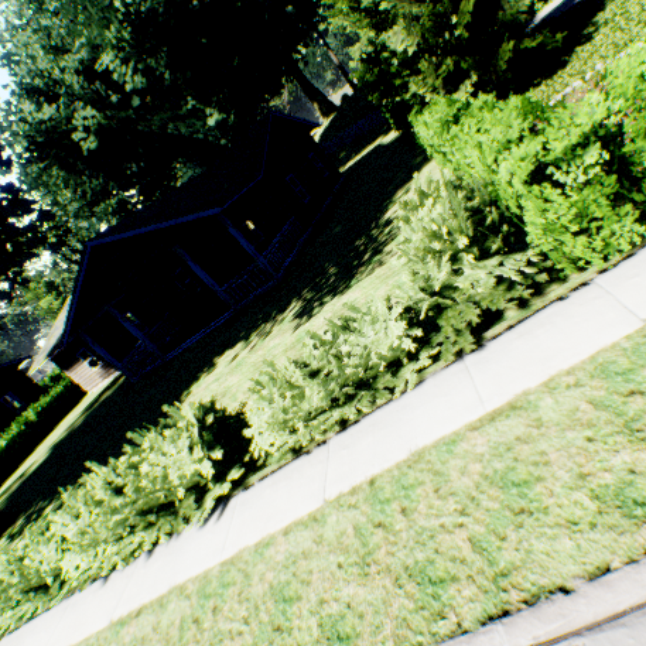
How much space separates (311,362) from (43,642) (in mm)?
6544

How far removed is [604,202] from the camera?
4714 mm

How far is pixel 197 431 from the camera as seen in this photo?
7159 mm

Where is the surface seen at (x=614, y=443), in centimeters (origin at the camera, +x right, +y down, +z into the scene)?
(234, 96, 354)

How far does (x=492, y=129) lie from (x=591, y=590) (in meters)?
6.54

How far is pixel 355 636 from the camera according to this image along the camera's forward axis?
3.91 meters

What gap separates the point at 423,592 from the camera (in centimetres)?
377

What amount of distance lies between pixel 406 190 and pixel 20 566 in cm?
1414

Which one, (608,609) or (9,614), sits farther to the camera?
(9,614)

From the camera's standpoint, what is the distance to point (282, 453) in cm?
685

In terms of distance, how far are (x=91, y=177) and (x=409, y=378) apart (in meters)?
30.7

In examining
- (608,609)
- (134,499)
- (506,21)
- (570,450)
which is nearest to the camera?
(608,609)

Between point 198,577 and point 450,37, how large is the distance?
14.5 meters

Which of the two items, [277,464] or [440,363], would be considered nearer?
[440,363]

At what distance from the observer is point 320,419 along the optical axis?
21.7 ft

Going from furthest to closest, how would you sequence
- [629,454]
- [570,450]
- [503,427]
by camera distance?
[503,427]
[570,450]
[629,454]

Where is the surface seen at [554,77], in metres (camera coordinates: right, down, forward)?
(7.23, -7.65, 13.33)

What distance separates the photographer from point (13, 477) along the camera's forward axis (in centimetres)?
2628

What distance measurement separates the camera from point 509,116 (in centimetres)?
636

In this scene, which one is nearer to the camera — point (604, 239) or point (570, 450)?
point (570, 450)

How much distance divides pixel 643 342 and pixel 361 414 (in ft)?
11.7

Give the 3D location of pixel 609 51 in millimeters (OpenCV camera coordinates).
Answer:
(7815, -7379, 11543)

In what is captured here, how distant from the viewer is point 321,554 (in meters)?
4.91
